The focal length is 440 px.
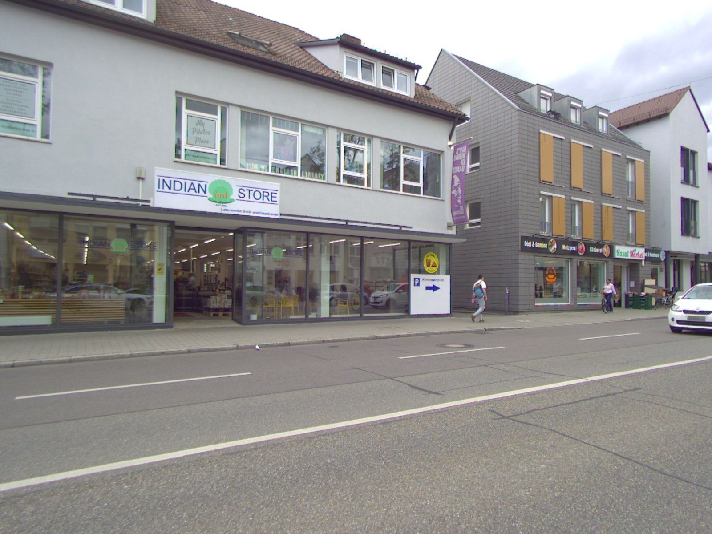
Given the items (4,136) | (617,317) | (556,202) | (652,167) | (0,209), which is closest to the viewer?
(4,136)

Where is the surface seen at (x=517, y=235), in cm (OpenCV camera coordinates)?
(732, -138, 2008)

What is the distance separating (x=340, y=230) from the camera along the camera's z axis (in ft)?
51.1

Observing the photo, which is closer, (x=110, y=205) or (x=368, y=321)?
(x=110, y=205)

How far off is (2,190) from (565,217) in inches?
877

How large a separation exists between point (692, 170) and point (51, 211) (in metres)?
36.1

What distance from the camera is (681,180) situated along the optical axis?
95.7 feet

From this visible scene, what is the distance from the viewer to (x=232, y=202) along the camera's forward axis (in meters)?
12.3

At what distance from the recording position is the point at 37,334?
10070 mm

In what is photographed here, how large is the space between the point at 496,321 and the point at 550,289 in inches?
347

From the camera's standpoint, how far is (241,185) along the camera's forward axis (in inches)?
490

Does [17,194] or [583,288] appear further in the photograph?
[583,288]

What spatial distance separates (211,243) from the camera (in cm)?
2181

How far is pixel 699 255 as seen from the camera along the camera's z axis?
34.6 metres

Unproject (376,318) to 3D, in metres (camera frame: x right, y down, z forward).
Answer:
(0.69, 1.74, 15.39)

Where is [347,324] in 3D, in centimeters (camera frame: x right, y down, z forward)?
(-27, 168, 1328)

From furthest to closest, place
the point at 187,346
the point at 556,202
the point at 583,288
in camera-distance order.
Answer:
the point at 583,288, the point at 556,202, the point at 187,346

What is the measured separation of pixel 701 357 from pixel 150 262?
515 inches

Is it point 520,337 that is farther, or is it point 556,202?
point 556,202

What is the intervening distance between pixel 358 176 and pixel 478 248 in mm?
8444

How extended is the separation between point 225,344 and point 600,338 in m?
8.81

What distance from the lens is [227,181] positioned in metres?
12.2

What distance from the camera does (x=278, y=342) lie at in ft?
33.8
